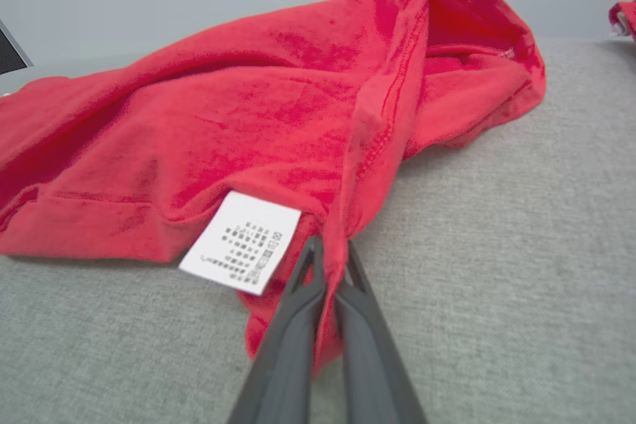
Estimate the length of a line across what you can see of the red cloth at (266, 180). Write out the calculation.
True size ≈ 28.5 cm
Endpoints: (20, 254), (541, 98)
Size in pixels = √((541 - 20)² + (254 - 98)²) = 544 px
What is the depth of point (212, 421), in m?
0.10
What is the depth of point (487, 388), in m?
0.09
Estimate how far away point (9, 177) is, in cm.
14.4
